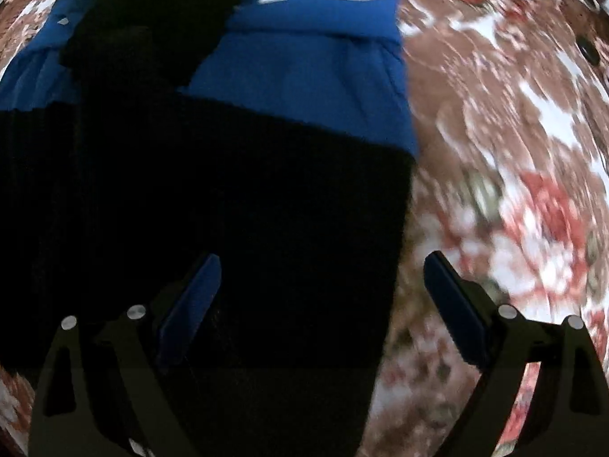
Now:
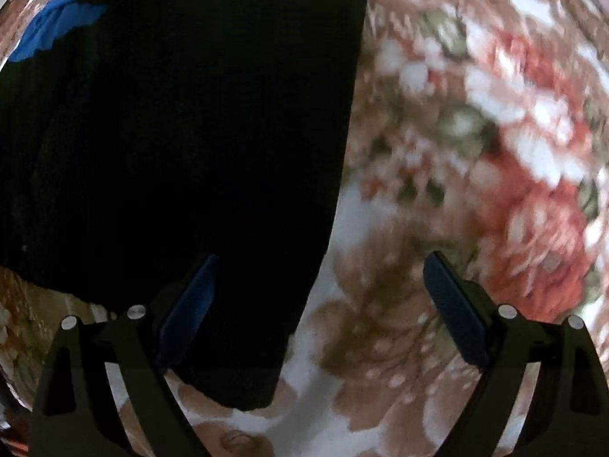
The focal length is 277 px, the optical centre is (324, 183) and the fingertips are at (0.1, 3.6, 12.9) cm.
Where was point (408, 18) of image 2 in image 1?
[450, 183]
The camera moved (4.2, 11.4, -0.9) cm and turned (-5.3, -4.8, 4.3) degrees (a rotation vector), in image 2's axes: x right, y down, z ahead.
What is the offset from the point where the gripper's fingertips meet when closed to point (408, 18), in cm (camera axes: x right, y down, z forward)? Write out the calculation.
In image 1: (450, 183)
Lens distortion: too large to triangulate
Depth ≈ 20.4 cm
Right of the camera ≈ 7.4 cm
Down from the camera ≈ -14.5 cm
Offset = (right, down, depth) − fingertips = (7.4, -14.5, 20.4) − (0.1, 3.6, 12.9) = (7.3, -18.1, 7.5) cm
Between the fingers? no
